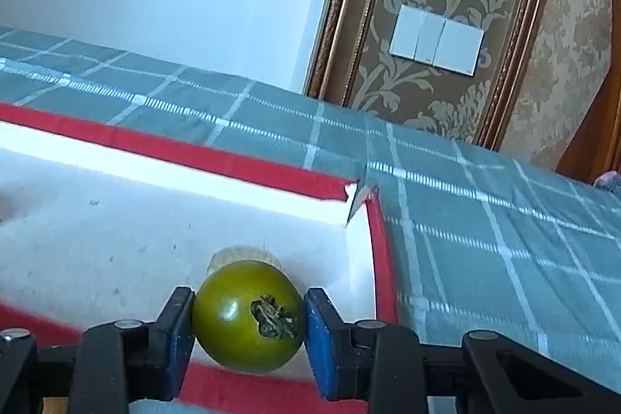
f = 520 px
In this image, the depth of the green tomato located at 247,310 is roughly 12.2cm.
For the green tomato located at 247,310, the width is 2.8cm.
